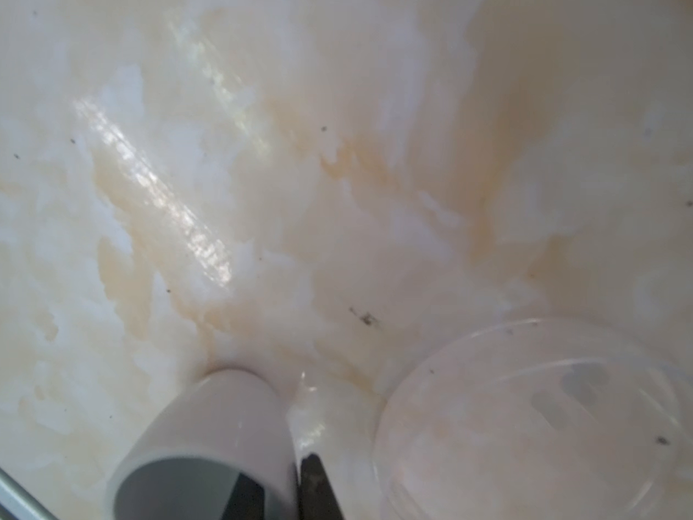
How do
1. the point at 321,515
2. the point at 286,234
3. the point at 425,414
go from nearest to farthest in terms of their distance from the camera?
the point at 321,515
the point at 286,234
the point at 425,414

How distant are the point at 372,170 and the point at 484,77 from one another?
3.0 centimetres

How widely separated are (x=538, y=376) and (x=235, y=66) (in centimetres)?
11.2

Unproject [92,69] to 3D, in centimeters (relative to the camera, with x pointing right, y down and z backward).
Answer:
(-6.2, -4.3, -8.0)

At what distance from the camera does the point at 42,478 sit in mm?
116

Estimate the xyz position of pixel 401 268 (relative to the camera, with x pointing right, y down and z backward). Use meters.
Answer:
(0.013, 0.002, -0.103)

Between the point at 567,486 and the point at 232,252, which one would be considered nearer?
the point at 232,252

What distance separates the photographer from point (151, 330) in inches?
4.00

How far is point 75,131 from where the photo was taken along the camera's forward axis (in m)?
0.084

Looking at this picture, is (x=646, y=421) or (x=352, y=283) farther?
(x=646, y=421)

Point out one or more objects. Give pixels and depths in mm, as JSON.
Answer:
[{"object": "small smooth white cup", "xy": [210, 437], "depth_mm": 79}, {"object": "glossy beige marbled tabletop", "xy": [154, 135], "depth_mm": 86}]

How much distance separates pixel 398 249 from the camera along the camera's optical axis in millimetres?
101

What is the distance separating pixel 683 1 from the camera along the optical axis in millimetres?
90

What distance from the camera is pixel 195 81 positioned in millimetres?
84

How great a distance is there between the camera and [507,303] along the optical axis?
0.108 m

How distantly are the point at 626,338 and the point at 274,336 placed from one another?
9.4 cm

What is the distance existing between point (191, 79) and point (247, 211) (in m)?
0.032

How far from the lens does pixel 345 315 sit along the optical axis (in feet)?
0.345
